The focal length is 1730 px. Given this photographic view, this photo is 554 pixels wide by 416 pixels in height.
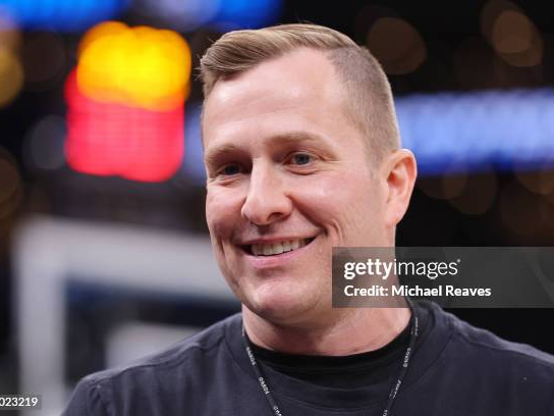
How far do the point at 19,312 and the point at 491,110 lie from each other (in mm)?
2151

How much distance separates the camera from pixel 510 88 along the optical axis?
7.26m

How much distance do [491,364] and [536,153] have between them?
4.29m

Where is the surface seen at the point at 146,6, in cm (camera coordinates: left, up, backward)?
(61, 94, -812)

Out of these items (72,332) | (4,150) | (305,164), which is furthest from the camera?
(4,150)

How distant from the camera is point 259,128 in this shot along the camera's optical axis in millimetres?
2811

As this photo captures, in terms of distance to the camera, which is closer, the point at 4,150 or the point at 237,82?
the point at 237,82

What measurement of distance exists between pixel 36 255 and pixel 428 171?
5.54 feet

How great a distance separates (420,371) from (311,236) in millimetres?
348

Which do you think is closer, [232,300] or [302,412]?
[302,412]

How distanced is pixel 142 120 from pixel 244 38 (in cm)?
524

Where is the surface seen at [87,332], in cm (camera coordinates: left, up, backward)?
(75, -49, -684)

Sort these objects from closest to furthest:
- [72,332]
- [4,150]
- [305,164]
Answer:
[305,164] < [72,332] < [4,150]

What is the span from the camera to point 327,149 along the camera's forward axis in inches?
113

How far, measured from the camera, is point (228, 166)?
289 cm

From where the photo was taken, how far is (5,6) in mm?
8226

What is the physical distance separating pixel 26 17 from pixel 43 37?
5.4 inches

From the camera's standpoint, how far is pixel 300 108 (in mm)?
2857

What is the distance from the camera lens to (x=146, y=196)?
7.89 metres

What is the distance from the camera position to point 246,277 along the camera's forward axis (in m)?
2.83

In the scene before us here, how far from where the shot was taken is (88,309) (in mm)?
7019

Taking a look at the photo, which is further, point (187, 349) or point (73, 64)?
point (73, 64)

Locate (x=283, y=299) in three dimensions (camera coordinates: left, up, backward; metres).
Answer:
(-0.01, -0.14, -2.75)
